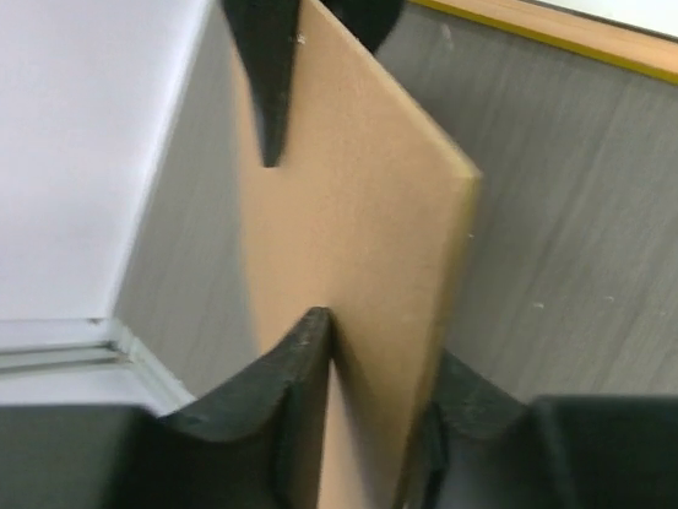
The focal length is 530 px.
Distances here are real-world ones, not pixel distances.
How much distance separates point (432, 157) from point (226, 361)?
50.6cm

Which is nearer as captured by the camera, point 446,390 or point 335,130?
point 446,390

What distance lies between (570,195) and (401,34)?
201mm

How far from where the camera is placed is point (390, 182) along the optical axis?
0.10 m

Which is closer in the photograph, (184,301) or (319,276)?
(319,276)

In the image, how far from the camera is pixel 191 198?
0.61 meters

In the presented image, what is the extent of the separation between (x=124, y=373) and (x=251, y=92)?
0.61 m

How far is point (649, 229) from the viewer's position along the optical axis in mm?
313

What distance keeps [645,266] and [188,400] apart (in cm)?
47.7

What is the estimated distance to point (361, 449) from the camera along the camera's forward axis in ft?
0.40

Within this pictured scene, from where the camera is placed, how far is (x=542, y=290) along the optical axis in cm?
35.3

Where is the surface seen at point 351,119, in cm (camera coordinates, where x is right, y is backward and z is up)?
(0.3, -12.5, 3.2)

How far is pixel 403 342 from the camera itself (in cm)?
9.7

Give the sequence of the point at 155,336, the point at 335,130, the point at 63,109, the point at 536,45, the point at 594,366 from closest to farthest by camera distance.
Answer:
1. the point at 335,130
2. the point at 594,366
3. the point at 536,45
4. the point at 63,109
5. the point at 155,336

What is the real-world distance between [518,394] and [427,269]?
1.006 feet

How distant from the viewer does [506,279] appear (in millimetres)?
369

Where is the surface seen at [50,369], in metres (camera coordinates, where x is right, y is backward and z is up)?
(-0.353, -0.667, -0.142)

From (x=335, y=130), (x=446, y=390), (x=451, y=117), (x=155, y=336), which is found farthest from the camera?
(x=155, y=336)

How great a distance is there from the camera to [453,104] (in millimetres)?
406

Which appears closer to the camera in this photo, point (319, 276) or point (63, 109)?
point (319, 276)

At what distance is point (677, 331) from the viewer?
0.983 ft

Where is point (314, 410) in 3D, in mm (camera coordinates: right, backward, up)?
(-5, -110, -32)
